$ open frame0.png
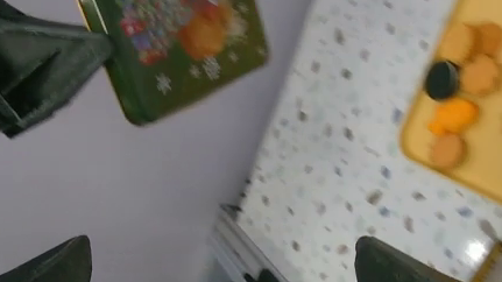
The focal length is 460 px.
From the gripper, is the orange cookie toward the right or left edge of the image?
right

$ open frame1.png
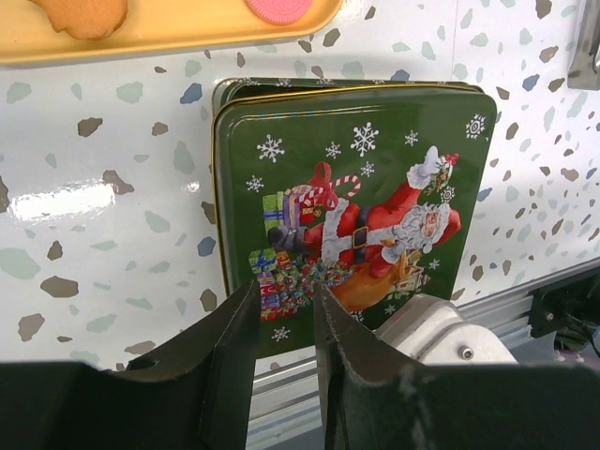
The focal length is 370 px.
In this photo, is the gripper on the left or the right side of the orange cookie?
right

